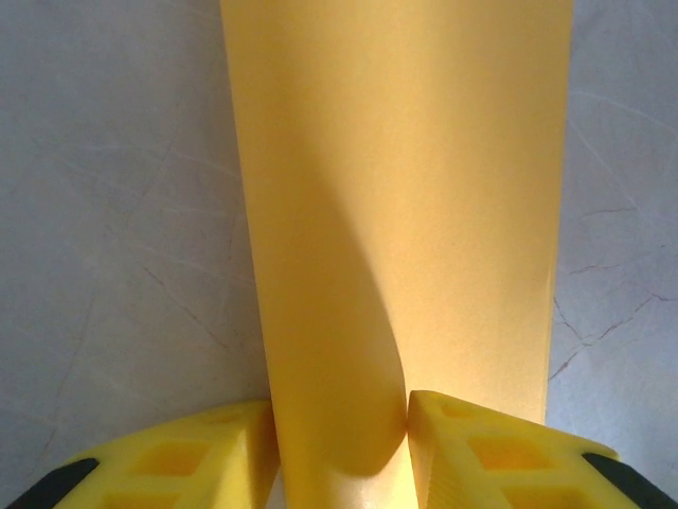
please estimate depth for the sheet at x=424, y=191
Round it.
roughly 0.09 metres
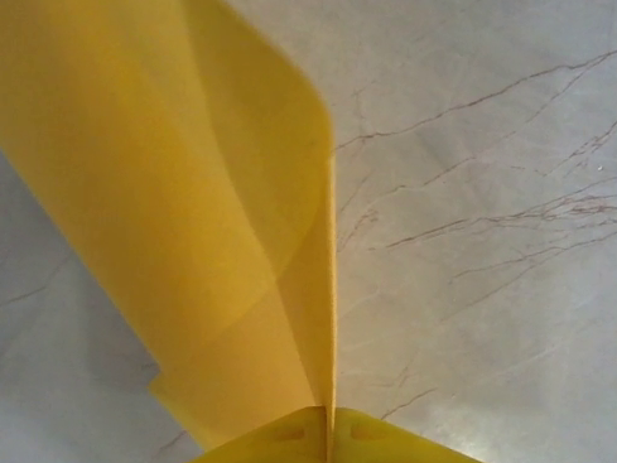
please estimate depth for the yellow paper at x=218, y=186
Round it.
roughly 0.11 metres
